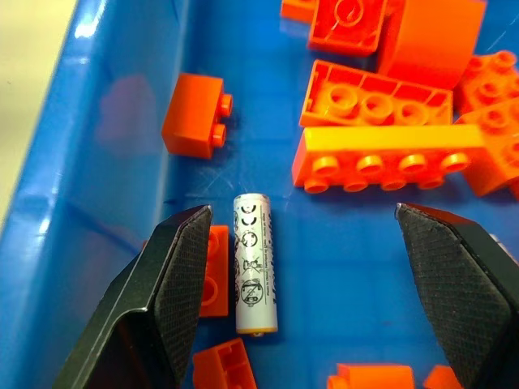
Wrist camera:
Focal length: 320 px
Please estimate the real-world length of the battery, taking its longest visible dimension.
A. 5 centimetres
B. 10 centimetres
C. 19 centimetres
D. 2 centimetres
A
